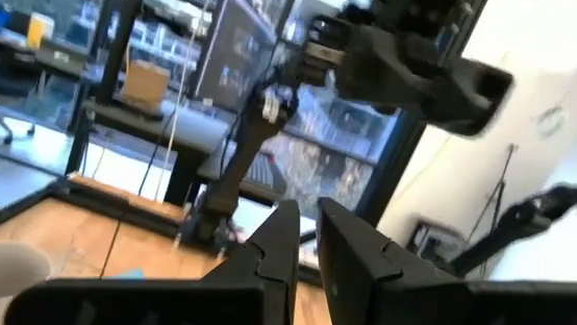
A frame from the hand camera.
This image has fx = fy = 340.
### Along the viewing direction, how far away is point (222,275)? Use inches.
About 2.4 inches.

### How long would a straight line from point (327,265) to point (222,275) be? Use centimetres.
About 3.5 centimetres.

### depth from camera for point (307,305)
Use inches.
About 30.1 inches.

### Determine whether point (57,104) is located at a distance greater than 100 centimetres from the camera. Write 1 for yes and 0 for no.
1

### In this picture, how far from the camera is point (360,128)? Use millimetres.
About 3521 millimetres.

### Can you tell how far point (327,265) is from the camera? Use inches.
About 3.4 inches.

